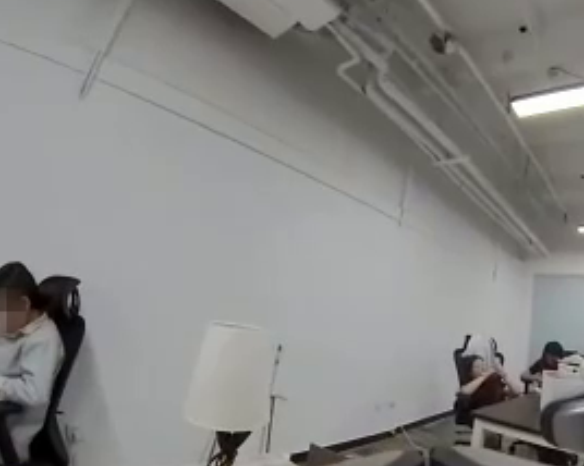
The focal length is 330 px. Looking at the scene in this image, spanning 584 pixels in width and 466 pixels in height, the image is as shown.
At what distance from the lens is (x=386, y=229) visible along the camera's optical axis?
2.44 metres

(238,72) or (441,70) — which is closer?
(238,72)

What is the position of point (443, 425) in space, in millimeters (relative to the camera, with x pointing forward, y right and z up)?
(2484, 1303, -1795)

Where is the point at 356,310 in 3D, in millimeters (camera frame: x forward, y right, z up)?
(2218, 427, -532)

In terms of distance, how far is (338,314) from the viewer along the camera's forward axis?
2.14 m

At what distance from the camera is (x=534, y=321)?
358.2 centimetres

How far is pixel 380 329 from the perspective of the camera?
2.33m

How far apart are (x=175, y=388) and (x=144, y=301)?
43.6cm

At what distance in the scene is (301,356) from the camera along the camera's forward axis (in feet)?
6.42

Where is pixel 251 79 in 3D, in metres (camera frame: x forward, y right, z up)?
(1.903, -0.257, 0.860)

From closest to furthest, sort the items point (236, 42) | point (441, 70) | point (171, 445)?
point (171, 445) → point (236, 42) → point (441, 70)

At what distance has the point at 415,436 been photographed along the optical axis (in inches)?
90.19

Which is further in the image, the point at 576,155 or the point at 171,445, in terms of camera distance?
the point at 576,155

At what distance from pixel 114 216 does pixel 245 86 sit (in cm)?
96.0

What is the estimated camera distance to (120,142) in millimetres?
1525

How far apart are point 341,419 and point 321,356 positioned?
1.675ft

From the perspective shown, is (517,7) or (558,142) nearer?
(517,7)

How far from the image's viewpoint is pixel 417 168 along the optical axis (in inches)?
106.82

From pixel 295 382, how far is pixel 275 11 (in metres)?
2.03

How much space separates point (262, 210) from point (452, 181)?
2058 mm

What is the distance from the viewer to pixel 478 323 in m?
3.16

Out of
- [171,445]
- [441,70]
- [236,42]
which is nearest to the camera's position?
[171,445]

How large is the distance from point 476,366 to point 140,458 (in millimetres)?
2350
